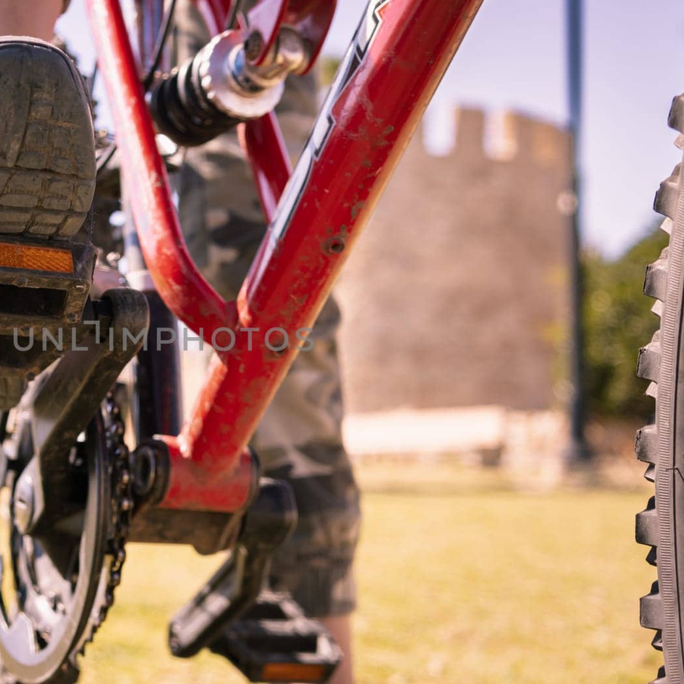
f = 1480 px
Please determine whether the bicycle chain seen at x=112, y=548 is closer to the camera than the camouflage shorts. Yep
The surface at x=13, y=298 — depth? Estimated at 68.6 cm.
How far is the surface at x=189, y=289 from me, looking through this camera? About 74.3 cm from the camera.
Give me the depth of the surface at x=290, y=255. Maybe 71.2 cm.
The surface at x=229, y=541 is how far from the camera? Somewhere near 78.4 cm.
